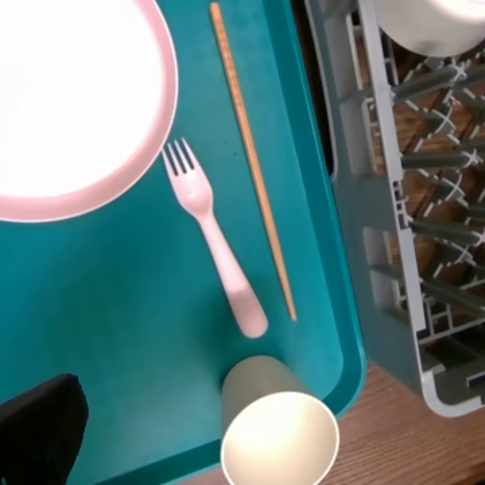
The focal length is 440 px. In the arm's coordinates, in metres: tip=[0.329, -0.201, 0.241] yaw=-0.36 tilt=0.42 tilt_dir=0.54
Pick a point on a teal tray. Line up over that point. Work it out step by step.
Teal tray: pixel (85, 297)
Going straight down, the gripper lands at: (206, 247)
Gap right in the picture ≈ -0.085 m
Gap up in the picture ≈ -0.034 m
Picture right, in the arm's axes = (cos(yaw), sin(yaw)) = (cos(-0.36), sin(-0.36)) = (0.936, -0.352)
Picture up, in the arm's axes = (-sin(yaw), cos(yaw)) = (0.352, 0.936)
Move = gap right × picture right + gap up × picture up = -0.085 × (0.936, -0.352) + (-0.034) × (0.352, 0.936) = (-0.092, -0.002) m
Target = tip + move = (0.329, -0.201) + (-0.092, -0.002) = (0.237, -0.203) m
Distance to move = √((-0.092)² + (-0.002)²) = 0.092 m
Lined up to begin with (within 0.02 m)? 0.092 ≥ 0.02, so no
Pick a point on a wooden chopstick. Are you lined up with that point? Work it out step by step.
Wooden chopstick: pixel (253, 159)
Going straight down, the gripper lands at: (206, 247)
Gap right in the picture ≈ 0.035 m
Gap up in the picture ≈ 0.064 m
Picture right, in the arm's axes = (cos(yaw), sin(yaw)) = (cos(-0.36), sin(-0.36)) = (0.936, -0.352)
Picture up, in the arm's axes = (-sin(yaw), cos(yaw)) = (0.352, 0.936)
Move = gap right × picture right + gap up × picture up = 0.035 × (0.936, -0.352) + 0.064 × (0.352, 0.936) = (0.055, 0.048) m
Target = tip + move = (0.329, -0.201) + (0.055, 0.048) = (0.384, -0.153) m
Distance to move = √(0.055² + 0.048²) = 0.073 m
Lined up (within 0.02 m)? 0.073 ≥ 0.02, so no
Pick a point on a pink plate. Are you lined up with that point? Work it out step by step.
Pink plate: pixel (19, 88)
Going straight down, the gripper lands at: (206, 247)
Gap right in the picture ≈ -0.117 m
Gap up in the picture ≈ 0.106 m
Picture right, in the arm's axes = (cos(yaw), sin(yaw)) = (cos(-0.36), sin(-0.36)) = (0.936, -0.352)
Picture up, in the arm's axes = (-sin(yaw), cos(yaw)) = (0.352, 0.936)
Move = gap right × picture right + gap up × picture up = -0.117 × (0.936, -0.352) + 0.106 × (0.352, 0.936) = (-0.072, 0.140) m
Target = tip + move = (0.329, -0.201) + (-0.072, 0.140) = (0.257, -0.061) m
Distance to move = √((-0.072)² + 0.140²) = 0.157 m
Lined up (within 0.02 m)? 0.157 ≥ 0.02, so no
